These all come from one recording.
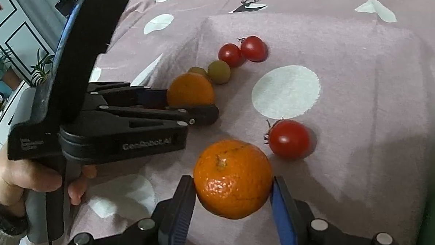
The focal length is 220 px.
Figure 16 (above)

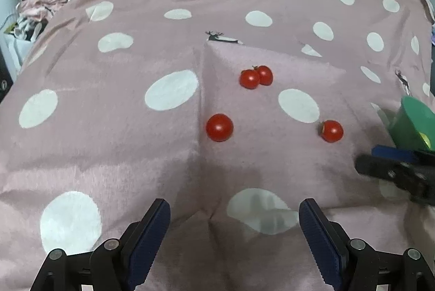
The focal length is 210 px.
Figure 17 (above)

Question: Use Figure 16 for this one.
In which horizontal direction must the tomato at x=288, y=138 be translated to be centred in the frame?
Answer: left

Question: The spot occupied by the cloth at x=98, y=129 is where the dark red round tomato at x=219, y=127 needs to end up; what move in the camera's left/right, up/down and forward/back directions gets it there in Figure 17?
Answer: 5.3 inches left, 0.0 inches down and 0.8 inches back

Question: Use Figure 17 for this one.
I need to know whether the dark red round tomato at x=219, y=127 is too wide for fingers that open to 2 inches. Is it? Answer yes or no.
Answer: no

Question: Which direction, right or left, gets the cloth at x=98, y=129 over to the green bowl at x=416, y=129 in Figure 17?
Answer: right

